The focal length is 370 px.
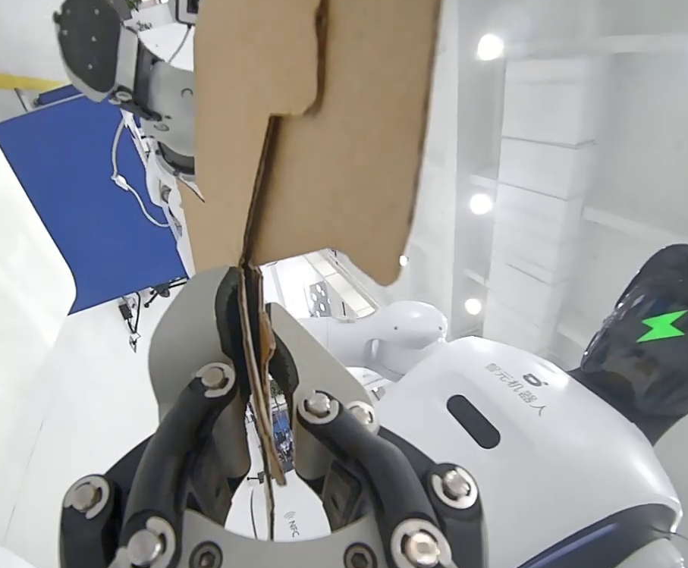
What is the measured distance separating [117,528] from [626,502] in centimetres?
42.7

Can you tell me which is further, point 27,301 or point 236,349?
point 27,301

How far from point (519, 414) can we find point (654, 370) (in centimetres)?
22.9

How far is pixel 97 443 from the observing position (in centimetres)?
175.4

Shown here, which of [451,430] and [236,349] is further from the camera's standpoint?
[451,430]

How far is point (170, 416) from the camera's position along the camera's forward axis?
7.4 centimetres

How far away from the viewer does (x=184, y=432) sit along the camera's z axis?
0.07 meters

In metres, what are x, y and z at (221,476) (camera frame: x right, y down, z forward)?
(-0.030, 0.048, 0.084)

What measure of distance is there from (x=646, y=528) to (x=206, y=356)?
451 mm

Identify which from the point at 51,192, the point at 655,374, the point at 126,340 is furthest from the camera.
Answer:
the point at 126,340

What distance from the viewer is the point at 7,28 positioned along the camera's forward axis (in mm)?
2074

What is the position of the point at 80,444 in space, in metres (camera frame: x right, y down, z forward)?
(-1.331, 0.818, 1.589)

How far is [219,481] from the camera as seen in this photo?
83mm

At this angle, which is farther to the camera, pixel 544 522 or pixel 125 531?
pixel 544 522

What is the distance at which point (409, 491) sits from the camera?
0.07 metres

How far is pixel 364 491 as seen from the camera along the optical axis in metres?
0.07

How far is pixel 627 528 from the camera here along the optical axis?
1.088 ft

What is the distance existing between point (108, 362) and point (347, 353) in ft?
7.66

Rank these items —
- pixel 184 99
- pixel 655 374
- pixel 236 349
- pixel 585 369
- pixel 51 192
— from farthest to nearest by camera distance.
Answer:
pixel 51 192, pixel 585 369, pixel 655 374, pixel 184 99, pixel 236 349

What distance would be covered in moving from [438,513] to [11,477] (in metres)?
1.66

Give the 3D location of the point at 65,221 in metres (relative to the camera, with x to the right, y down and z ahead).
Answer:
(-0.835, -0.197, 0.976)

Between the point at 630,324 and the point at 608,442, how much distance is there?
212mm

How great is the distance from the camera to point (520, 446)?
36.3cm
